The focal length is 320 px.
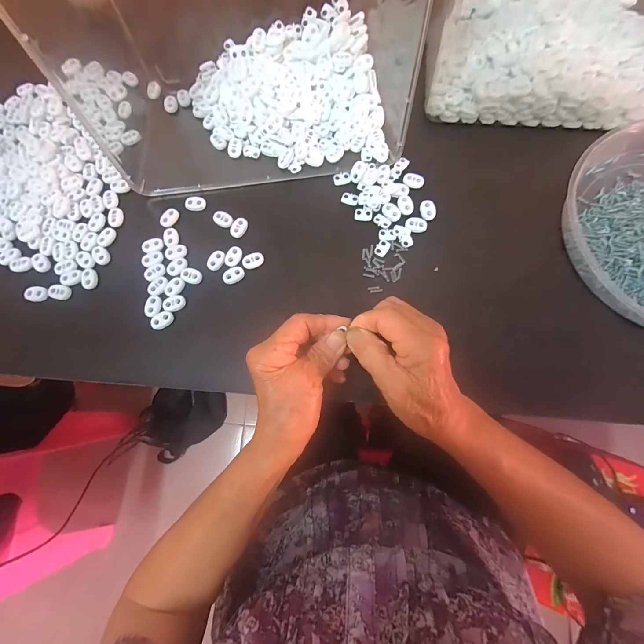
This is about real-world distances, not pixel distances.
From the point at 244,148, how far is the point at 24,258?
0.271 m

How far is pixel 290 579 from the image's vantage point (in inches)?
10.43

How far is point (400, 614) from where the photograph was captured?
231 mm

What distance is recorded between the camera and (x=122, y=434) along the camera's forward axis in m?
0.951

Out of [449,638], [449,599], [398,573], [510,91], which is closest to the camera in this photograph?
[449,638]

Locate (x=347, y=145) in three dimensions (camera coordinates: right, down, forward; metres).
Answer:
(0.029, -0.199, 0.365)

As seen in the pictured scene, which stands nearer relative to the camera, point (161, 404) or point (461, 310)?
point (461, 310)

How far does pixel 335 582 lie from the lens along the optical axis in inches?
9.96

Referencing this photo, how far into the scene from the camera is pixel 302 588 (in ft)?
0.828

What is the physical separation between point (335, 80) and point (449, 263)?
24.3 cm

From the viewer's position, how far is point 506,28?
0.361 m

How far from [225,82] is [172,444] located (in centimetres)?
99.3

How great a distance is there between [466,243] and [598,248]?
0.411 feet

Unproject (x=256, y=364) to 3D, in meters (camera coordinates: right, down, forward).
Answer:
(-0.048, 0.031, 0.236)

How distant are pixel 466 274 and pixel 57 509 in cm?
105.1

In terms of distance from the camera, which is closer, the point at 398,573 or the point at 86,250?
the point at 398,573

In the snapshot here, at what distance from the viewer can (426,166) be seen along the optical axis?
36.4cm

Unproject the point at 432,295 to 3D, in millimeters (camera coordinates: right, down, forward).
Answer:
(116, -27, 338)

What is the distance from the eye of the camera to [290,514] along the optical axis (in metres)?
0.359

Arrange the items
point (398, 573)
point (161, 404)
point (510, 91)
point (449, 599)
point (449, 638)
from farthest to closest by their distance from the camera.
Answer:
point (161, 404)
point (510, 91)
point (398, 573)
point (449, 599)
point (449, 638)

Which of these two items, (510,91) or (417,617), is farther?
(510,91)

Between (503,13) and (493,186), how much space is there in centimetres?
24.5

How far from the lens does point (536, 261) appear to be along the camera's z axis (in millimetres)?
339
